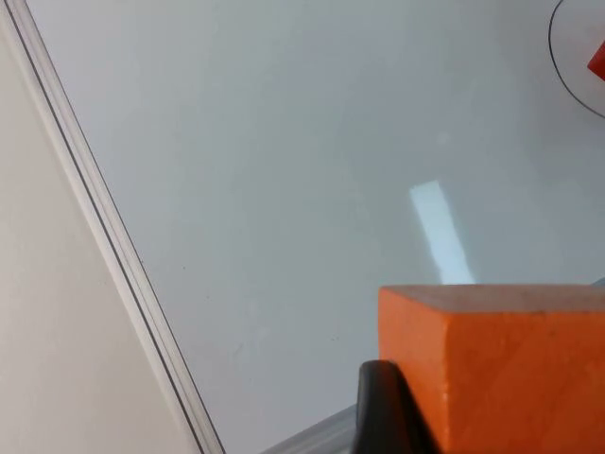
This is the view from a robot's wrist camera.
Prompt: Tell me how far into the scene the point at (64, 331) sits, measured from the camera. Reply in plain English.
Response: The camera is 325 millimetres from the point at (64, 331).

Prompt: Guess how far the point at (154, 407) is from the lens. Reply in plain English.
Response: Around 323 millimetres.

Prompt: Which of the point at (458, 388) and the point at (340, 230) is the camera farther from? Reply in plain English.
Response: The point at (340, 230) is further away.

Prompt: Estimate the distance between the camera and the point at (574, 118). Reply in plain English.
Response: Somewhere near 370 millimetres.

